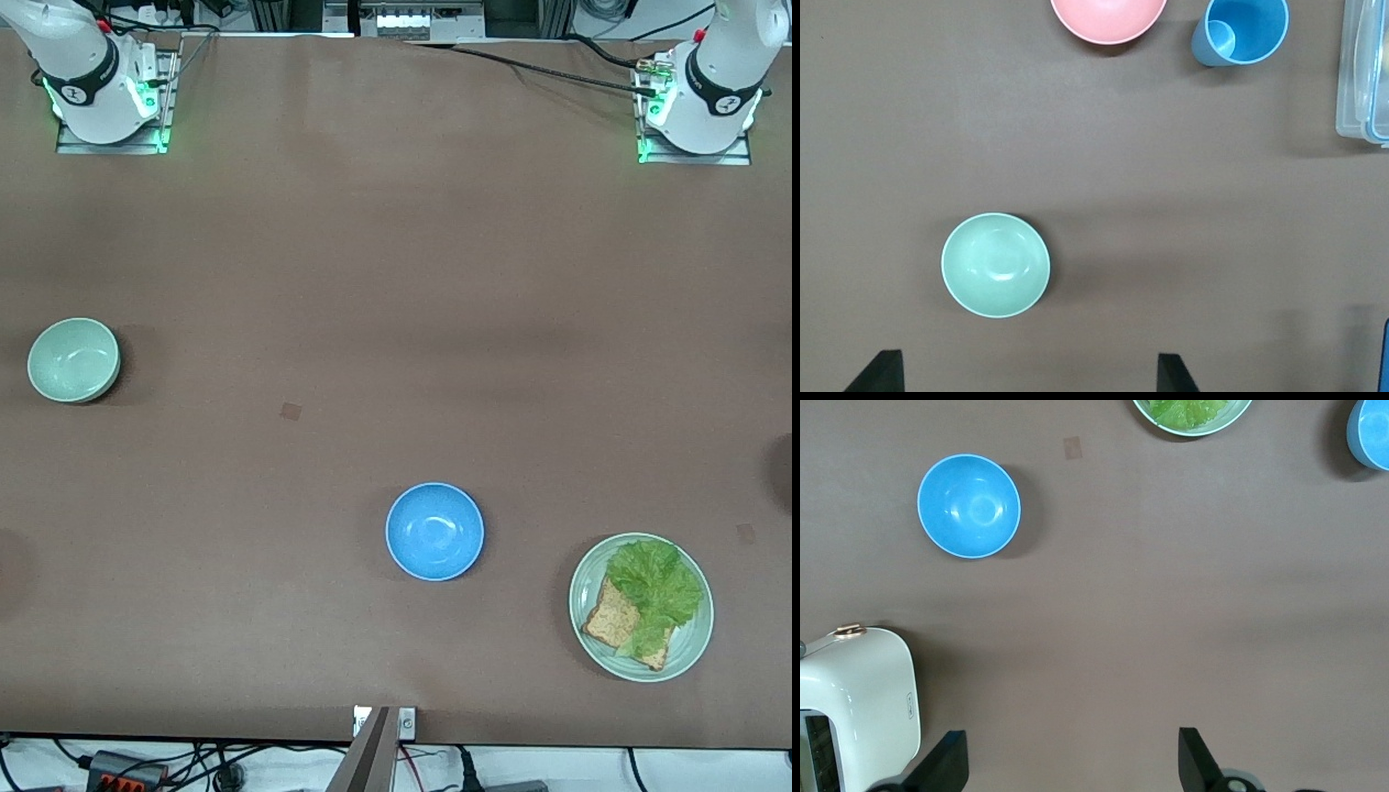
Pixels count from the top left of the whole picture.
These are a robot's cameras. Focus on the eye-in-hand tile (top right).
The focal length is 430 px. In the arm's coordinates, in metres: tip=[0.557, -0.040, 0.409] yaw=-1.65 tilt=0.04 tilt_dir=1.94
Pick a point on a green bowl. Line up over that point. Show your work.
Green bowl: pixel (994, 266)
Going straight down, the gripper lands at: (1062, 209)
Gap right in the picture ≈ -0.090 m
Gap up in the picture ≈ -0.076 m
Picture right, in the arm's axes = (cos(yaw), sin(yaw)) = (cos(-1.65), sin(-1.65)) = (-0.079, -0.997)
Picture up, in the arm's axes = (-sin(yaw), cos(yaw)) = (0.997, -0.079)
Move = gap right × picture right + gap up × picture up = -0.090 × (-0.079, -0.997) + (-0.076) × (0.997, -0.079) = (-0.069, 0.096) m
New position = tip + move = (0.557, -0.040) + (-0.069, 0.096) = (0.488, 0.056) m
Distance to move = √((-0.069)² + 0.096²) = 0.118 m
Lined up to begin with (within 0.02 m)? 0.118 ≥ 0.02, so no
